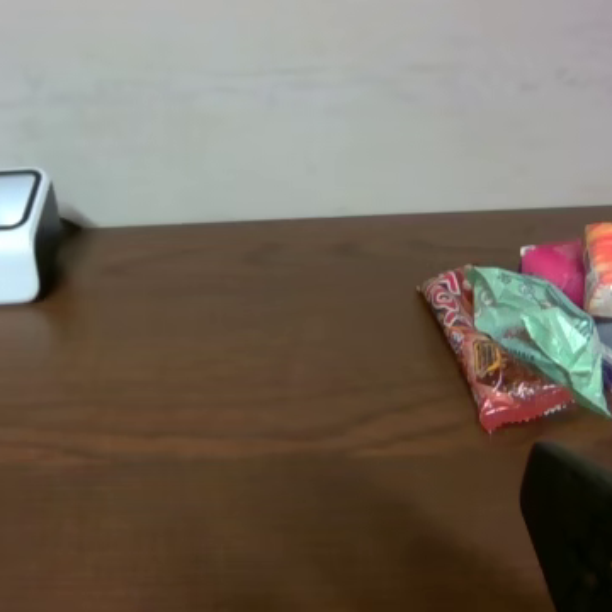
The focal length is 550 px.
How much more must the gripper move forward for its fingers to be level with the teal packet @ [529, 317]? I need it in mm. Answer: 242 mm ahead.
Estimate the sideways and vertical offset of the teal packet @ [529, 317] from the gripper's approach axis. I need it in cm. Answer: Move 18.7 cm to the right and 8.0 cm down.
